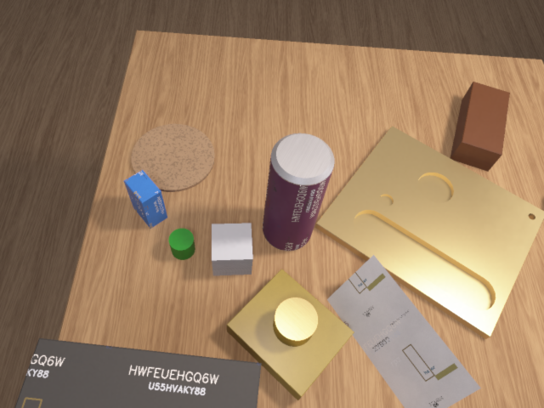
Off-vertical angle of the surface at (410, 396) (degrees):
32°
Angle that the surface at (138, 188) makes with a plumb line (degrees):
90°
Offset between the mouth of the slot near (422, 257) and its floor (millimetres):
8 mm
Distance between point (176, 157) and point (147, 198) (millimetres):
100 mm
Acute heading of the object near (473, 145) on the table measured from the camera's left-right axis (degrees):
70°
